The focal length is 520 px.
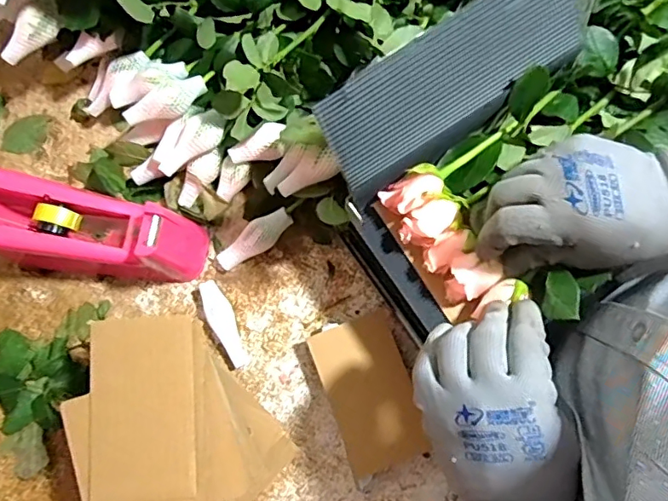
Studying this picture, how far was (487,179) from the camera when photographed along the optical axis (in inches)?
16.28

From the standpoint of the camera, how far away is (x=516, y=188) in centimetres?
34.7

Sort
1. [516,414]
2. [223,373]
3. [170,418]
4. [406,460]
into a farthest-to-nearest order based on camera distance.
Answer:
[406,460], [223,373], [170,418], [516,414]

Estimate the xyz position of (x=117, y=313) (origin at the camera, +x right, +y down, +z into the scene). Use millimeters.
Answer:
(-220, 64, 532)

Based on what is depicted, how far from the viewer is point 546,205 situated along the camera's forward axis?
32.7 centimetres

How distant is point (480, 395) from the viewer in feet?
1.016

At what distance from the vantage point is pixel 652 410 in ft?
0.833

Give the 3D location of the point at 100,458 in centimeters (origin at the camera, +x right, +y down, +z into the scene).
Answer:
(-17.8, 15.8, 39.8)

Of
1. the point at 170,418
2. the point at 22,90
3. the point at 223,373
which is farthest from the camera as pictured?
the point at 22,90

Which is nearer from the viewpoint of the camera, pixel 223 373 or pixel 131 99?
pixel 223 373

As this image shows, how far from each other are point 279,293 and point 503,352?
272mm

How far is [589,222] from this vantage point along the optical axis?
31.7cm

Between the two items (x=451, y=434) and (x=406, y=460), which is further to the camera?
(x=406, y=460)

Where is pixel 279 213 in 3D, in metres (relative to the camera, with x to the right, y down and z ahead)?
(-0.053, -0.037, 0.518)

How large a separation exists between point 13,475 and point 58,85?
15.96 inches

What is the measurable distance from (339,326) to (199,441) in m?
0.166

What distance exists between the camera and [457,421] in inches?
12.32

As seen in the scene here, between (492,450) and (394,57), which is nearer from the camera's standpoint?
(492,450)

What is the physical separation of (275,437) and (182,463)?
0.090 metres

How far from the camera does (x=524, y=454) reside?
0.970 ft

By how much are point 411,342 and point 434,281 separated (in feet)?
0.438

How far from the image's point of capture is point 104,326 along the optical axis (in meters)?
0.412

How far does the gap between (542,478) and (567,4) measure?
1.061ft
